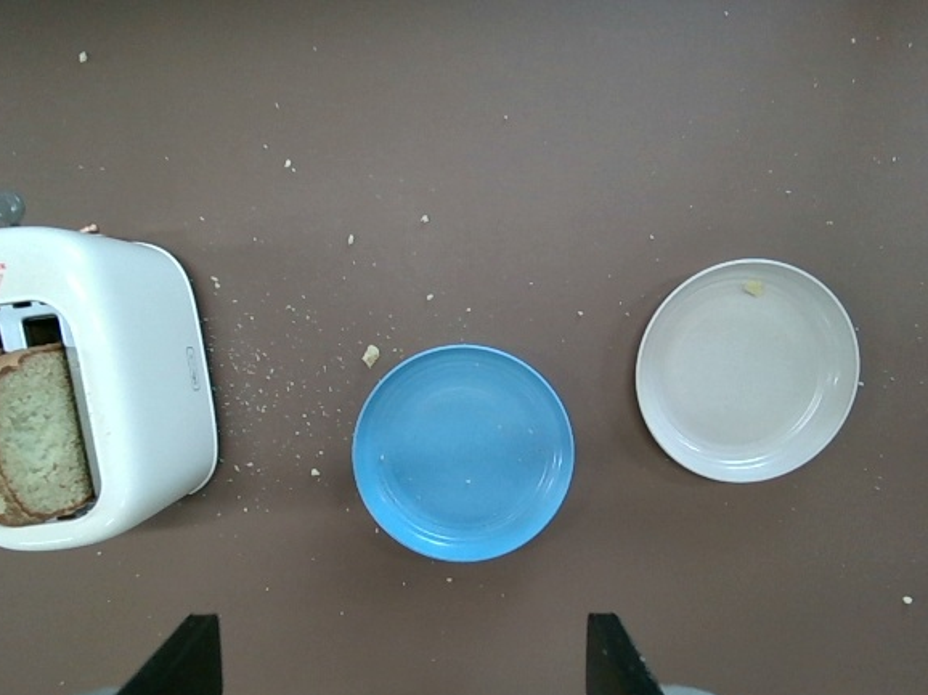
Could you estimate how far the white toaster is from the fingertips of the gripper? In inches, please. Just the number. 15.3
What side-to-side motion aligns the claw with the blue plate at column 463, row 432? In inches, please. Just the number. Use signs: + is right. 1.0
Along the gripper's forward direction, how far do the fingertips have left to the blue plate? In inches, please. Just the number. 16.0
